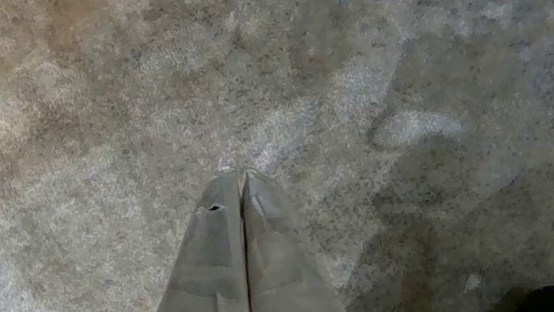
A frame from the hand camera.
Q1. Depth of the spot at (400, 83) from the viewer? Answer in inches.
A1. Somewhere near 18.9 in.

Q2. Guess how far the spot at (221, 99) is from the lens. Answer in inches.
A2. Close to 18.2 in.

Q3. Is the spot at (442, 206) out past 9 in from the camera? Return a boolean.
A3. true

